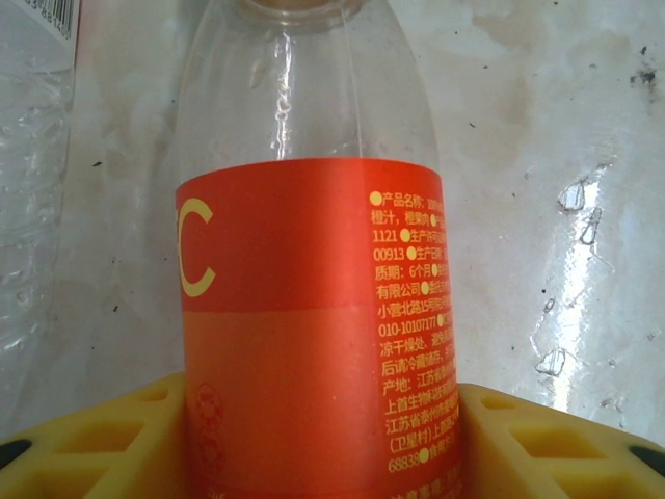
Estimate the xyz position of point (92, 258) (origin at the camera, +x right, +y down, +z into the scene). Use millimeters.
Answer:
(-73, 2, 127)

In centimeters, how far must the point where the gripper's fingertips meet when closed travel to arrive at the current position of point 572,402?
7.1

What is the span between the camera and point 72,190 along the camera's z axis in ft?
0.423

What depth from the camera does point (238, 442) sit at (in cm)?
6.7

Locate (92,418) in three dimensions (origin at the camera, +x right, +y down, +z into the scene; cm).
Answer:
(-4.1, 2.9, 7.2)

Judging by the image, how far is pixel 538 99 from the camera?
0.387 ft

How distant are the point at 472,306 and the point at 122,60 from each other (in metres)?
0.133

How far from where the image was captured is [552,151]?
0.117 m

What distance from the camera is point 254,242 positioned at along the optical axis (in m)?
0.068

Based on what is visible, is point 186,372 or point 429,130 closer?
point 186,372

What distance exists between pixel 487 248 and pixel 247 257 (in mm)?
77

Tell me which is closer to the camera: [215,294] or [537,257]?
[215,294]

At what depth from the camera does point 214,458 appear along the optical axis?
70mm

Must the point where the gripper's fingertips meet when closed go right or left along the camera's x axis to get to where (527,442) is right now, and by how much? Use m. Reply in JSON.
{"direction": "right", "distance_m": 0.034}

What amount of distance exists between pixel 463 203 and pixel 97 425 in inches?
4.06

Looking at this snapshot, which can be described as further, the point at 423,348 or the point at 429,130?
the point at 429,130

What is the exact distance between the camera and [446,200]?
0.119 m

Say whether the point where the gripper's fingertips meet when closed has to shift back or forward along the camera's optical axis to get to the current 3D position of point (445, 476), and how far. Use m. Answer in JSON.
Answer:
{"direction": "back", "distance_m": 0.021}

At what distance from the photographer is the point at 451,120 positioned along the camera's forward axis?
0.120m

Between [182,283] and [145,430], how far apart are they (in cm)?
2.7

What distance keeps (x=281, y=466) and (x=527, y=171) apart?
102mm

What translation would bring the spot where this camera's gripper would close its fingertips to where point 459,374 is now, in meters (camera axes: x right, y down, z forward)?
(0.037, 0.000, 0.022)

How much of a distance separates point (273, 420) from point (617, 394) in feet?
0.333

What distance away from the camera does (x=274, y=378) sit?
0.215 ft

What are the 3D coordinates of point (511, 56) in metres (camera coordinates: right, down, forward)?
(0.055, -0.058, 0.119)
